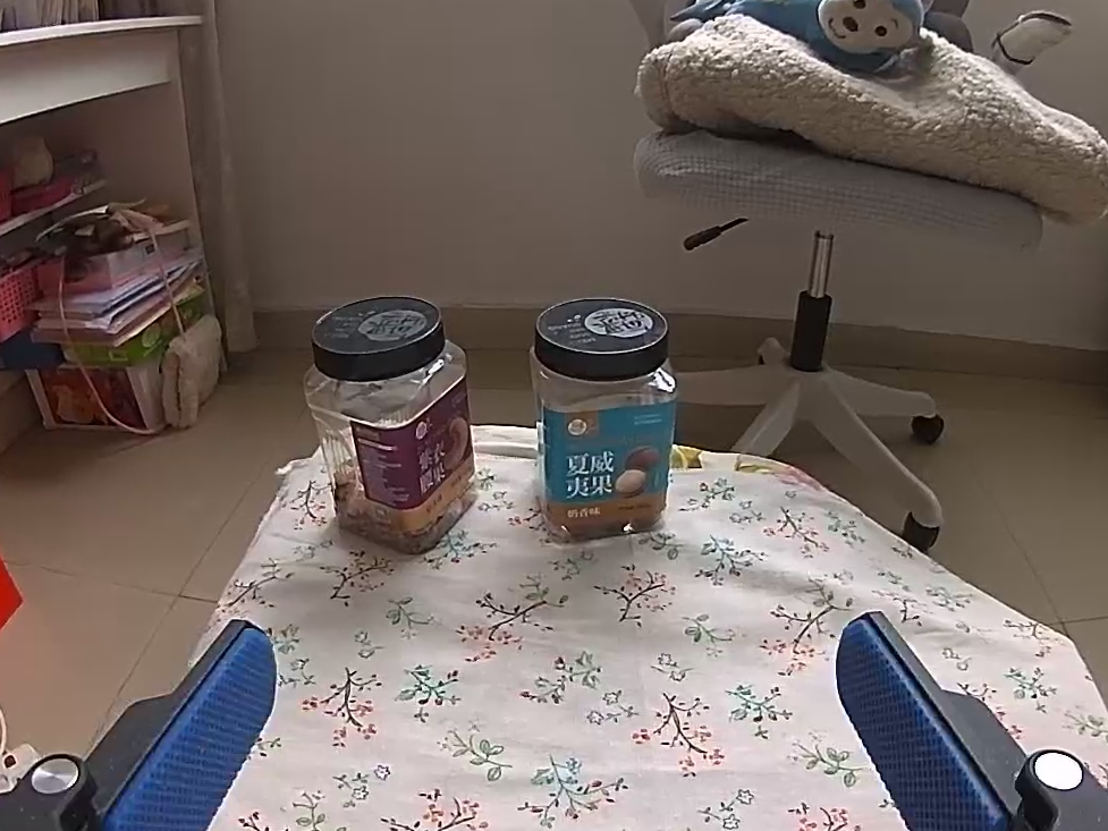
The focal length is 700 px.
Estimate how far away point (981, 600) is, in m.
0.491
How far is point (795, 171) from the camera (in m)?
0.642
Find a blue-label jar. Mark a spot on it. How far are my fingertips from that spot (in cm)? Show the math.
Where the fingertips would meet: pixel (555, 615), depth ≈ 13.1 cm
Blue-label jar: pixel (605, 391), depth ≈ 45.8 cm
Forward = object depth - fingertip depth = 45.8 - 13.1 = 32.7 cm
Right of the fingertips ≈ 3.2 cm
Down from the fingertips ≈ -6.2 cm
Distance = √(forward² + right² + down²) = √(32.7² + 3.2² + (-6.2)²) = 33.4 cm
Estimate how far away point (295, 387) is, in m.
1.314
